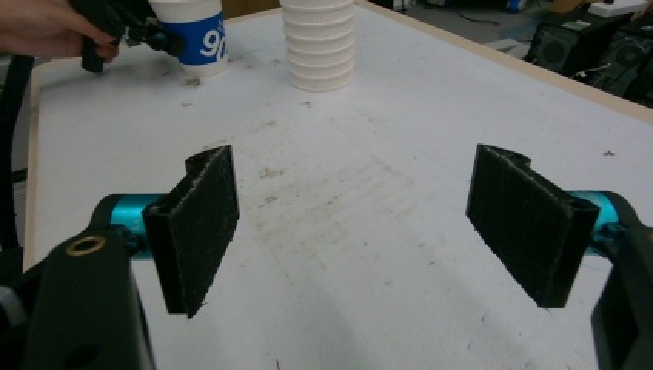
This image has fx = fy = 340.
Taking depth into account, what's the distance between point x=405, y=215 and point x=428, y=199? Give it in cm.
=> 2.6
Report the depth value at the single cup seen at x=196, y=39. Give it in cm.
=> 38.9
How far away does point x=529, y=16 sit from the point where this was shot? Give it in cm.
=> 231.7
